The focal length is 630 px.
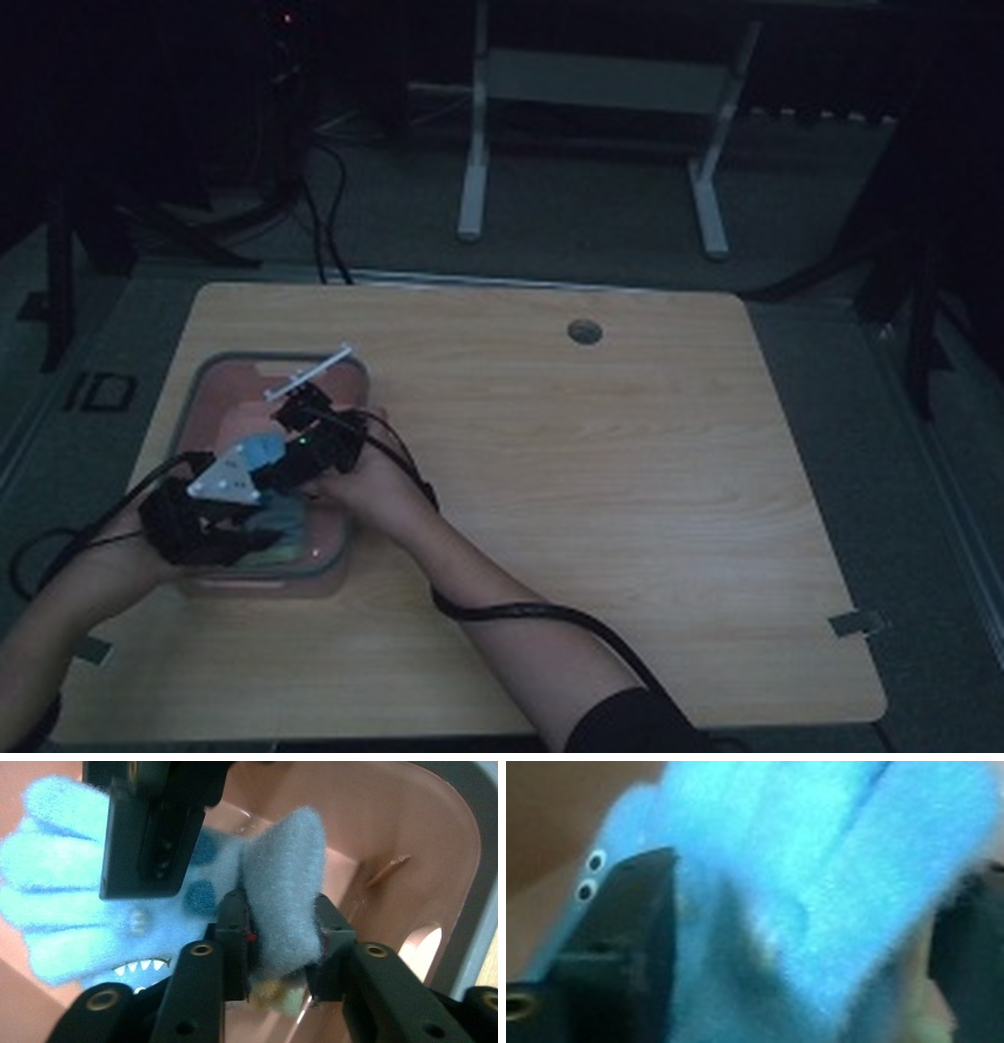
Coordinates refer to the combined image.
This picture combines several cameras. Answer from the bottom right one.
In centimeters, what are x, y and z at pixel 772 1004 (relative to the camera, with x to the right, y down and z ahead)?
(0.2, 1.4, 8.4)

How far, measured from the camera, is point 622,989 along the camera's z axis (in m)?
0.07

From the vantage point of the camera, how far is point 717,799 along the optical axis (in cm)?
9.8

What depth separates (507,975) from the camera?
20.2 centimetres

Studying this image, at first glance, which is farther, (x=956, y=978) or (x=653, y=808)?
(x=653, y=808)

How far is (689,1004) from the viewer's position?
92 millimetres

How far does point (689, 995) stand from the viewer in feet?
0.30

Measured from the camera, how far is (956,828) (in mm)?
80

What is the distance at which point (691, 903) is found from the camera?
95 mm

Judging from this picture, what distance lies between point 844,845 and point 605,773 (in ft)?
0.40

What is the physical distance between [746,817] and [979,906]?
35 millimetres

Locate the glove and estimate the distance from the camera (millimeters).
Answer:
[826, 817], 85 millimeters

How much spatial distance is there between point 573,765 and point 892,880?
0.13m

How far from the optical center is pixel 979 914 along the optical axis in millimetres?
84

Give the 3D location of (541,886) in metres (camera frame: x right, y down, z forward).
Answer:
(-0.071, -0.005, 0.208)

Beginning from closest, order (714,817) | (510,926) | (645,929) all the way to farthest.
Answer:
1. (645,929)
2. (714,817)
3. (510,926)

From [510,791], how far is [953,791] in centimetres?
13.7
